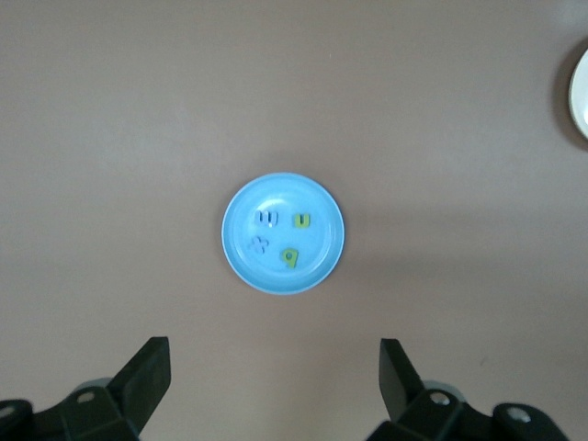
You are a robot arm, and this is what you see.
### Along the viewing direction, how far away is the surface at (361, 36) (millimetres)? Use a full sentence.
In camera coordinates, the surface at (361, 36) has a depth of 570 mm.

### Find the distance between the surface at (81, 235) and the camera. Use millimetres. Use a full sentence.
In camera coordinates, the surface at (81, 235) has a depth of 596 mm.

### From the camera, how far is the surface at (46, 202) (millimetres)? Use a full sentence.
Along the camera's viewing axis, the surface at (46, 202) is 587 mm out.

### Estimate the distance from the camera to the surface at (386, 179). Use millimetres. Use a full sentence.
From the look of it, the surface at (386, 179) is 600 mm from the camera.

